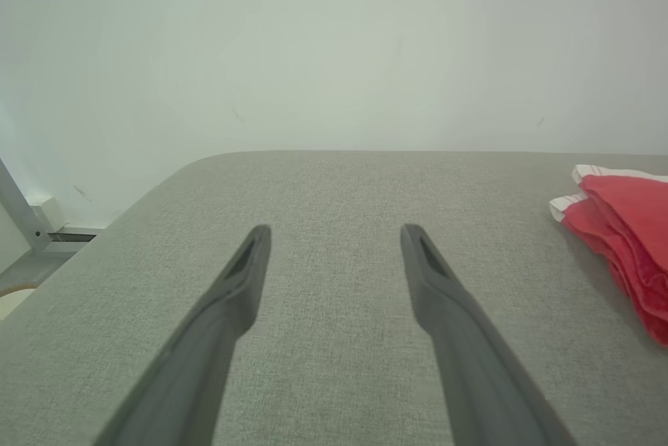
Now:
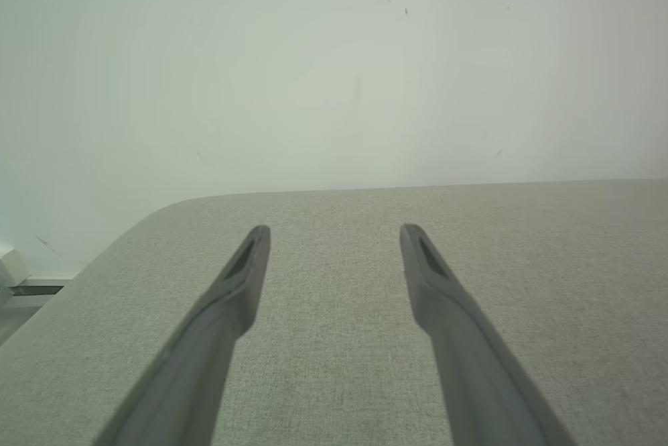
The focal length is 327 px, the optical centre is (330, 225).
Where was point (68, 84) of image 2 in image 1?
[108, 36]
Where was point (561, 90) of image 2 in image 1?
[611, 68]
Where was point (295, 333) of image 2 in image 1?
[322, 283]
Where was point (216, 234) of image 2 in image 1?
[247, 190]
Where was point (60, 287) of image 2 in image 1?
[93, 236]
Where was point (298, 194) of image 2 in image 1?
[328, 158]
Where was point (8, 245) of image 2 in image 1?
[47, 193]
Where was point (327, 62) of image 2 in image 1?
[366, 24]
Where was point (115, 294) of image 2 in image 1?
[153, 238]
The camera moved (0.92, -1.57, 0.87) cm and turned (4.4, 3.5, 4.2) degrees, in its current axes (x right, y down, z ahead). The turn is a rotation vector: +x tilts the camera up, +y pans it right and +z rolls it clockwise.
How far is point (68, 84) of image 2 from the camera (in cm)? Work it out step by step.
In image 1: (108, 36)
Lens distortion: too large to triangulate
Depth by eye ≈ 62.5 cm
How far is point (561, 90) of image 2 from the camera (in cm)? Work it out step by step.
In image 1: (611, 68)
Lens distortion: too large to triangulate
Depth by eye ≈ 57.1 cm
